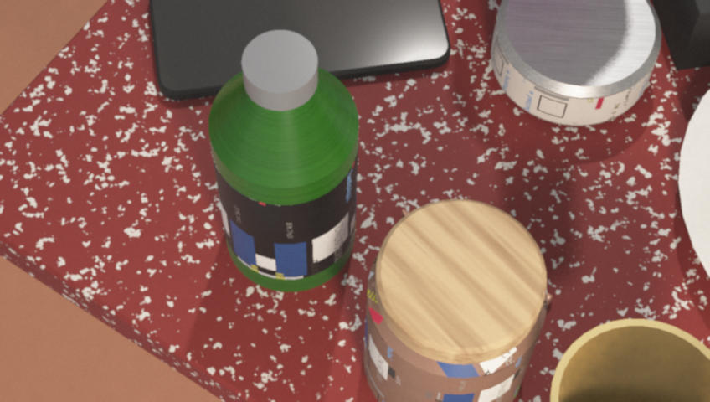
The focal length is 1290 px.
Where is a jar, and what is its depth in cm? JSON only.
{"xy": [454, 306], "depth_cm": 51.2}
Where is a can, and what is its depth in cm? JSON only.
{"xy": [575, 56], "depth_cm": 65.0}
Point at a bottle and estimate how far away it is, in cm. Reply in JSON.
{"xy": [285, 165], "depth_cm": 52.7}
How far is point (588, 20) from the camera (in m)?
0.661
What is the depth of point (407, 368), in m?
0.529
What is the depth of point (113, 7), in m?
0.703
